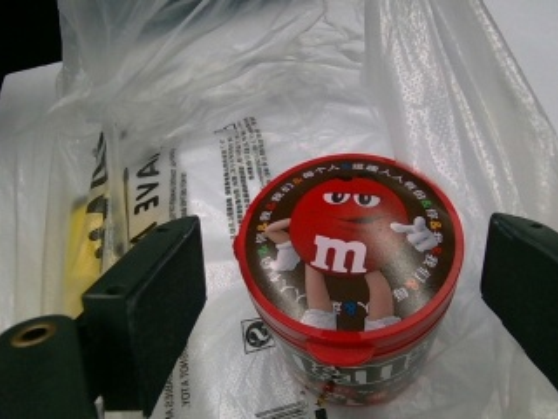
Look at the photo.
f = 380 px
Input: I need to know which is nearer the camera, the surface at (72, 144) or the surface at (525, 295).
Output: The surface at (525, 295)
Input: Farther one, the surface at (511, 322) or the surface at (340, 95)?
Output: The surface at (340, 95)
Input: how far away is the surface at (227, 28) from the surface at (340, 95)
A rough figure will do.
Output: About 8 cm
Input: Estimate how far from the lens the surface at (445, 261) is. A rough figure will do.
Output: About 10 cm
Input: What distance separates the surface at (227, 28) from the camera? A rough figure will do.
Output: About 23 cm
